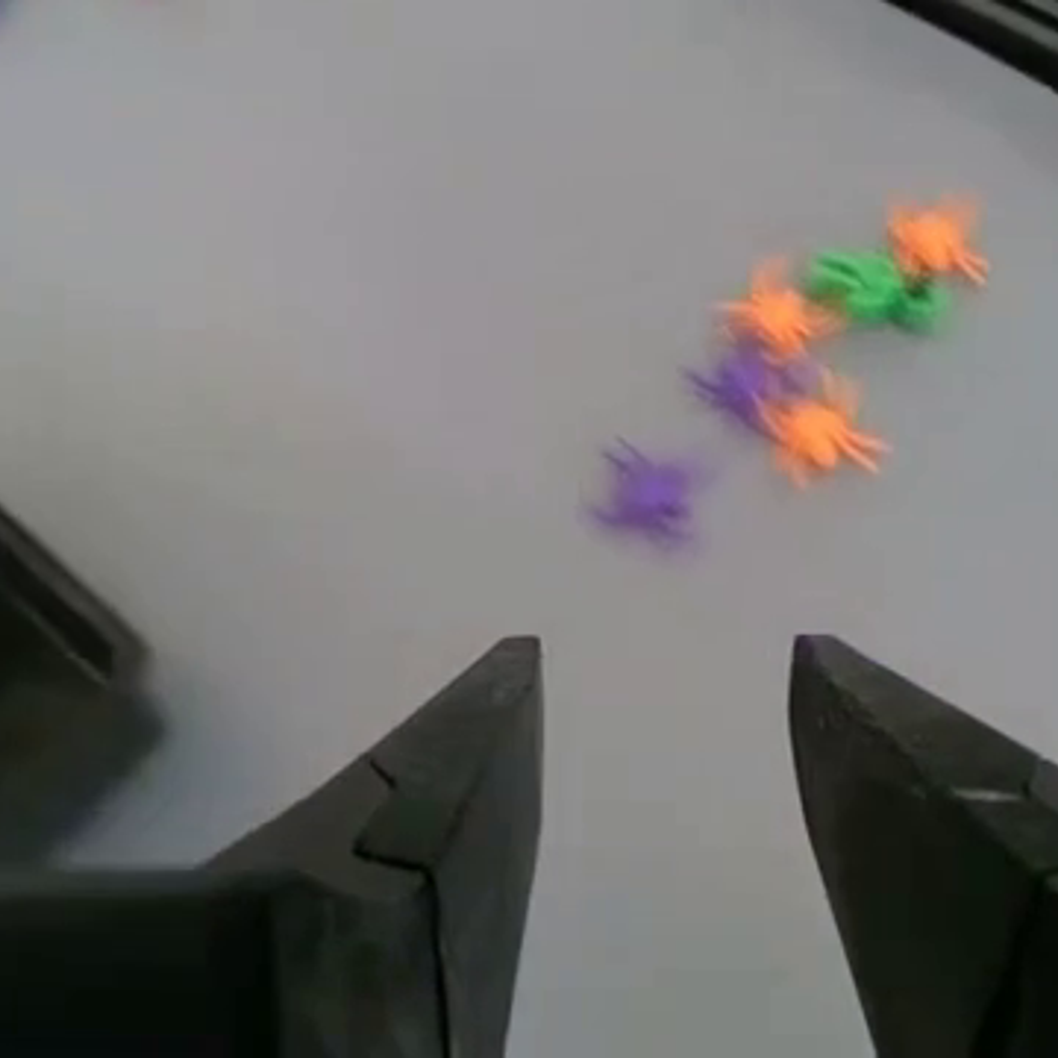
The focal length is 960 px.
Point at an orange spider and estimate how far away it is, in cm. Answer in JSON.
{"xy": [930, 233], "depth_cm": 26.8}
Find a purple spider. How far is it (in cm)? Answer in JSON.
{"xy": [650, 501], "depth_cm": 24.1}
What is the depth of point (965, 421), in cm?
24.6
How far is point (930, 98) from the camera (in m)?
0.291
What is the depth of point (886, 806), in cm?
8.1
